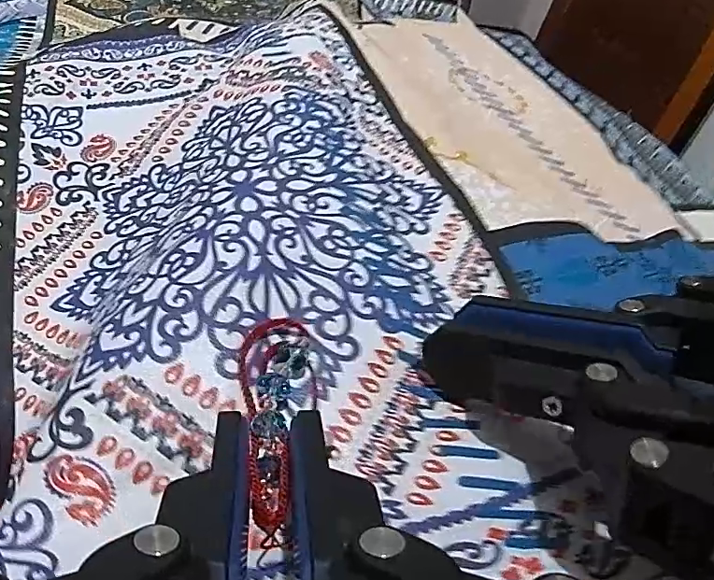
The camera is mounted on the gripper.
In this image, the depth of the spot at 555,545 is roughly 110 millimeters.
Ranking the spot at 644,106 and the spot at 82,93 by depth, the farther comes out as the spot at 644,106.
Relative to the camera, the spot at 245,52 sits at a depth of 252 millimeters.
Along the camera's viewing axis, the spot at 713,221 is 299 millimeters out.
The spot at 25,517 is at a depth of 99 millimeters.
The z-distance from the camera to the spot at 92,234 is 190 millimeters.
